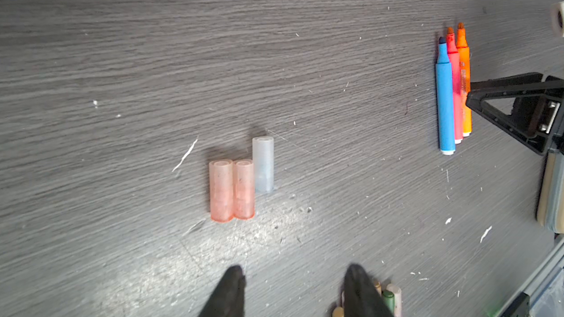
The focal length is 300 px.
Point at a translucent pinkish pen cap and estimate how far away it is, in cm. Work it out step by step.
Location: (220, 167)
Endpoints: (221, 160), (221, 222)
Apparent size = 222 - 160 = 62 px
Physical size: about 3.8 cm
Distance = focal length * physical size / apparent size = 300 * 3.8 / 62 = 18.4 cm
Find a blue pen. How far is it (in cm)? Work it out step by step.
Location: (443, 65)
Endpoints: (442, 37), (448, 155)
Apparent size = sqrt((448 - 442)^2 + (155 - 37)^2) = 118 px
Physical size: about 12.2 cm
Distance = focal length * physical size / apparent size = 300 * 12.2 / 118 = 31.0 cm
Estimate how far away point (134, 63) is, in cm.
17.0
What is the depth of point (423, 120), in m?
0.326
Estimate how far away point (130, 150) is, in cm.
17.4
